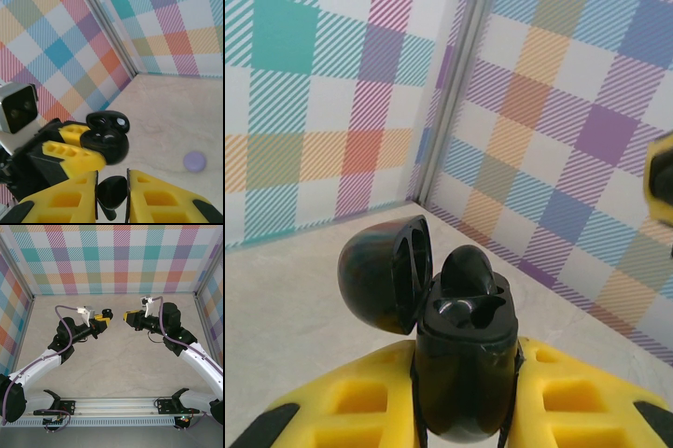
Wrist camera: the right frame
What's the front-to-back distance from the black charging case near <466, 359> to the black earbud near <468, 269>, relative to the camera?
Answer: 2.2 cm
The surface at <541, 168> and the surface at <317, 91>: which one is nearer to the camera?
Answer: The surface at <317, 91>
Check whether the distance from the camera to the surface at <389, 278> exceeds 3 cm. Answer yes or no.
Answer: Yes
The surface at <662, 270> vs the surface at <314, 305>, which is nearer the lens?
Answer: The surface at <314, 305>
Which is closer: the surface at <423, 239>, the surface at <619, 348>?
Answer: The surface at <423, 239>
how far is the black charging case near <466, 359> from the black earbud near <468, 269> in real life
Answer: 2.5 cm
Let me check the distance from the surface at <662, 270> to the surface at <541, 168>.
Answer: 29.9 cm
